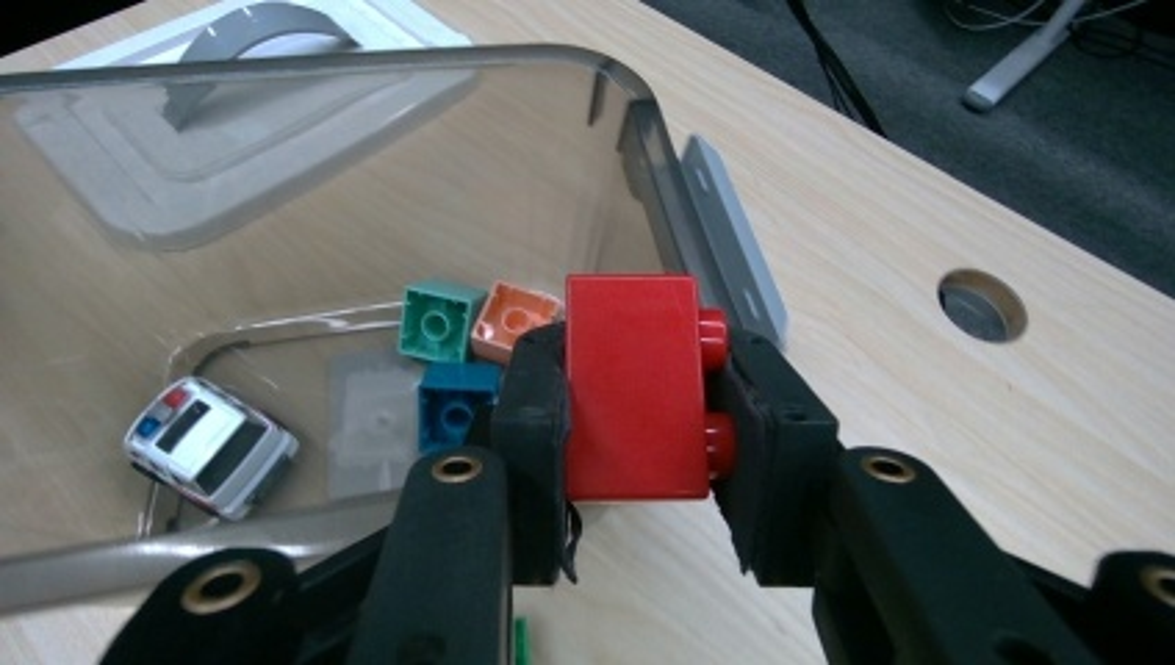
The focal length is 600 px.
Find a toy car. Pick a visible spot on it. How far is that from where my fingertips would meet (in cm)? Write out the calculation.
Where the fingertips would meet: at (634, 367), depth ~ 11.2 cm
Toy car: at (206, 444), depth ~ 22.1 cm
Ahead = object depth - fingertip depth = 22.1 - 11.2 = 10.9 cm
Right of the fingertips ~ -14.9 cm
Down from the fingertips ~ 3.5 cm
Straight-line distance = sqrt(ahead**2 + right**2 + down**2) = sqrt(10.9**2 + (-14.9)**2 + 3.5**2) = 18.8 cm
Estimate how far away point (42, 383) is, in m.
0.273
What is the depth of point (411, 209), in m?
0.339
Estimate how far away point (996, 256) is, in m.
0.356
